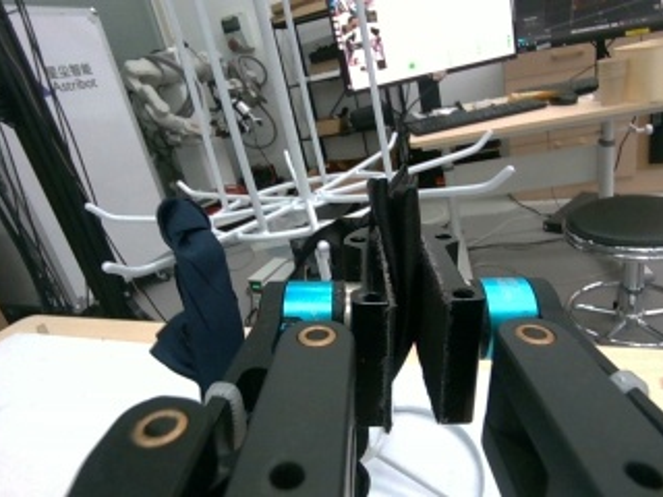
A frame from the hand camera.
Work out how far the strap at x=392, y=212 is from the camera's viewpoint. No need to be exact. -> 10 cm
Taking depth into account, what's the distance between the surface at x=643, y=152 and the strap at x=392, y=212? No need to be exact. -> 253 cm
Straight-line distance, the surface at x=332, y=44 to the surface at x=407, y=386? No need to be exact. -> 296 cm
